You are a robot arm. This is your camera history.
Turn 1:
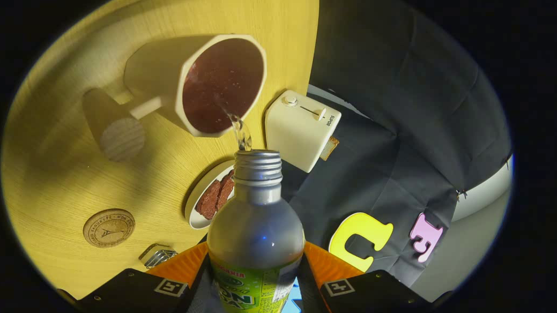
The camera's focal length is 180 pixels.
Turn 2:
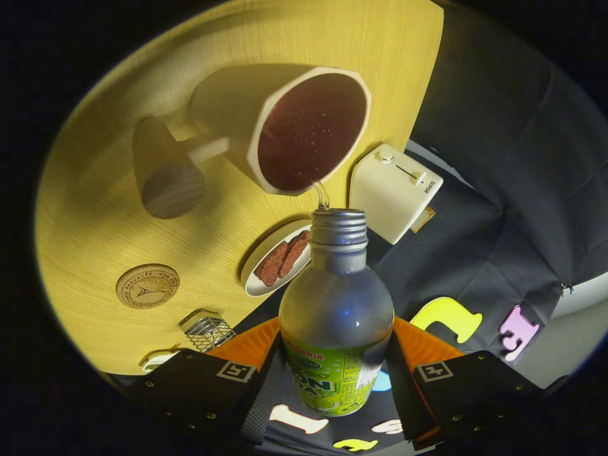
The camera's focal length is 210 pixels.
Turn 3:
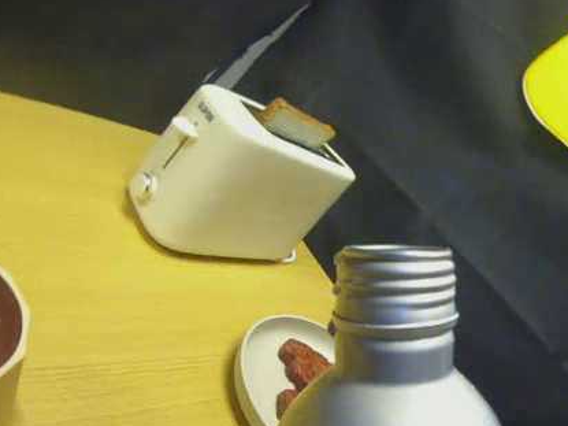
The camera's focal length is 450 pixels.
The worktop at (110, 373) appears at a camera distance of 27.2 cm.
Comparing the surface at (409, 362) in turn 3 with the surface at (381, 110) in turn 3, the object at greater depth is the surface at (381, 110) in turn 3.
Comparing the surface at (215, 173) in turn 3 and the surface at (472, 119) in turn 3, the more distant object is the surface at (472, 119) in turn 3.
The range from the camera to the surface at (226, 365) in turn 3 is 34.1 cm.
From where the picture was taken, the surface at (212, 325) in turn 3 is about 38.3 cm away.
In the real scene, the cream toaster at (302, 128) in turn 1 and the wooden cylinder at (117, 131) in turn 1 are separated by 34.4 cm, point to point.
